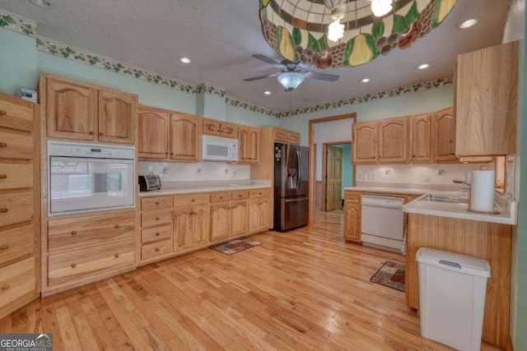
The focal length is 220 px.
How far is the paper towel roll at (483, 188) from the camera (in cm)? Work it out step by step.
Edge pixels: (483, 170), (482, 212)
Actual size ≈ 29.5 cm
Size in the image = √((483 − 482)² + (212 − 170)²) = 42 px
Depth = focal length × actual size / size in the image = 220 × 29.5 / 42 = 154.5 cm
